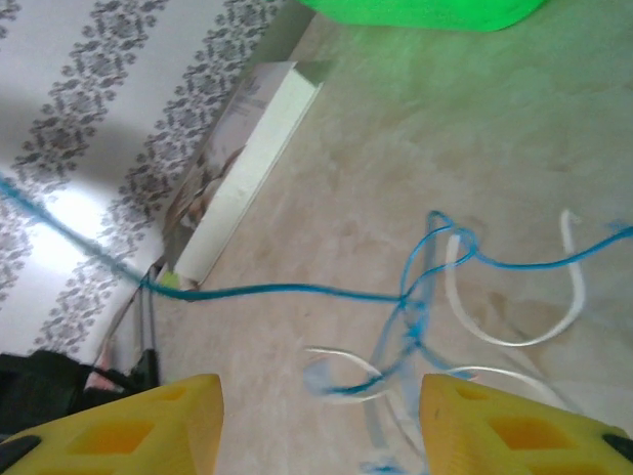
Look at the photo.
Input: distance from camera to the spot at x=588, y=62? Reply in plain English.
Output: The depth of the spot at x=588, y=62 is 7.8 in.
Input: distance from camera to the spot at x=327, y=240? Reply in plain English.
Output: The depth of the spot at x=327, y=240 is 12.3 in.
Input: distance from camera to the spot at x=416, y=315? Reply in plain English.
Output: The depth of the spot at x=416, y=315 is 8.5 in.
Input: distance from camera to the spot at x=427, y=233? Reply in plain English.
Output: The depth of the spot at x=427, y=233 is 9.2 in.
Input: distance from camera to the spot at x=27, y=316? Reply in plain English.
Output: The depth of the spot at x=27, y=316 is 25.3 in.
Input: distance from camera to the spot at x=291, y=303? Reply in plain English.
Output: The depth of the spot at x=291, y=303 is 12.3 in.
